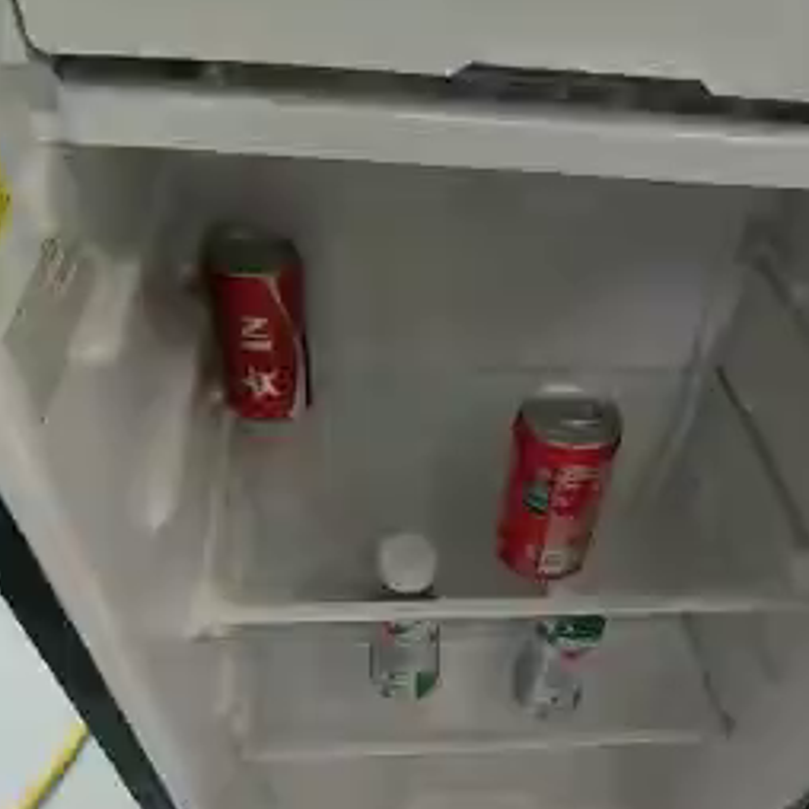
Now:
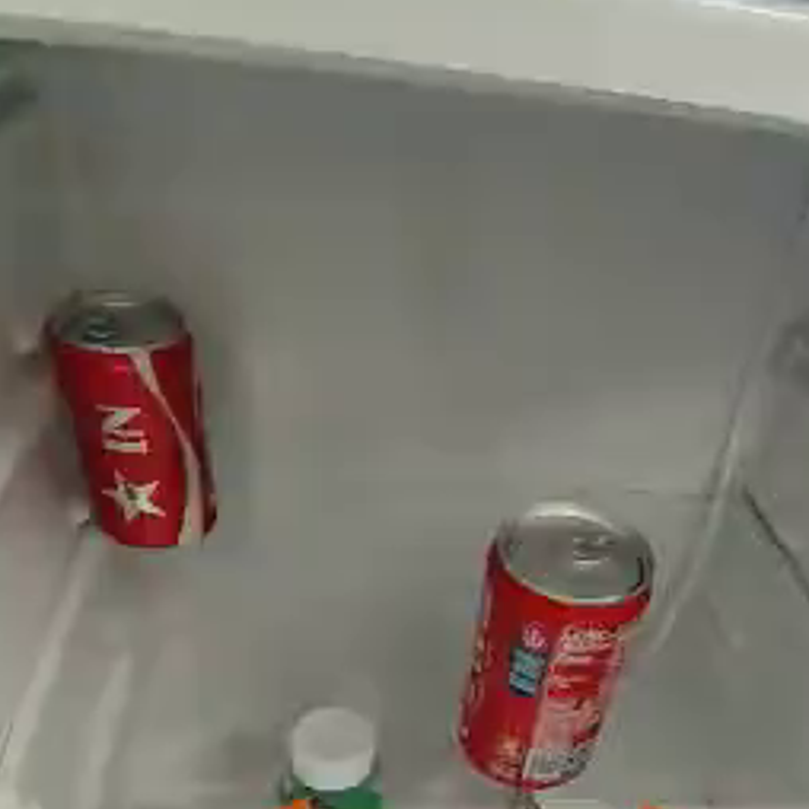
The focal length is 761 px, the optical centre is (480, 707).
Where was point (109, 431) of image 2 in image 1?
[246, 335]
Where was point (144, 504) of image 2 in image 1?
[268, 387]
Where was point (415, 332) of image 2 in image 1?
[456, 241]
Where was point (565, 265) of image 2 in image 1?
[572, 183]
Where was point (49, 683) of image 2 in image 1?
[218, 516]
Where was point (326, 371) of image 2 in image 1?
[387, 274]
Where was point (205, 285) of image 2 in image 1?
[297, 210]
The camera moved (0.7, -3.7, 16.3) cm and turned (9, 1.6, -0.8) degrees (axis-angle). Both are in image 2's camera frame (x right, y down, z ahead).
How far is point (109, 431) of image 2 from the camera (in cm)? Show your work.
In image 1: (246, 335)
Lens distortion: small
Without the rotation = (246, 335) rotated by (-9, -1.6, 0.8) degrees = (242, 468)
Disparity in x = 242 − 109 = 133 px
Pixels from centre = 242 − 480 = -238 px
Depth = (focal length × move right − pixels from centre × move ahead) ÷ disparity = (761 × 0.7 − (-238) × 16.3) ÷ 133 = (532.7 − (-3879.4)) ÷ 133 = 4412.1 ÷ 133 = 33.2 cm
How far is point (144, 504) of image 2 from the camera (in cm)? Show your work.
In image 1: (268, 387)
Lens distortion: small
Without the rotation = (268, 387) rotated by (-9, -1.6, 0.8) degrees = (260, 515)
Disparity in x = 260 − 144 = 116 px
Pixels from centre = 260 − 480 = -220 px
Depth = (focal length × move right − pixels from centre × move ahead) ÷ disparity = (761 × 0.7 − (-220) × 16.3) ÷ 116 = (532.7 − (-3586)) ÷ 116 = 4118.7 ÷ 116 = 35.5 cm
